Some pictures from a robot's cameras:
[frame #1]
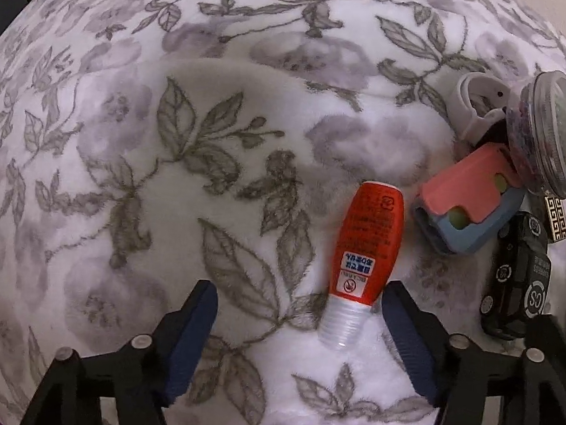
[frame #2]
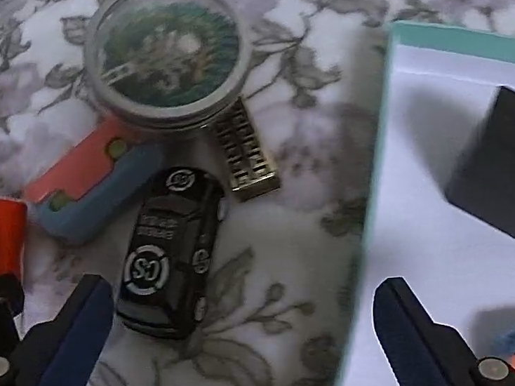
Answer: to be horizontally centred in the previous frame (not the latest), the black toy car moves left.
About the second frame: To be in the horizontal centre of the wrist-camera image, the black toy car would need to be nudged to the right.
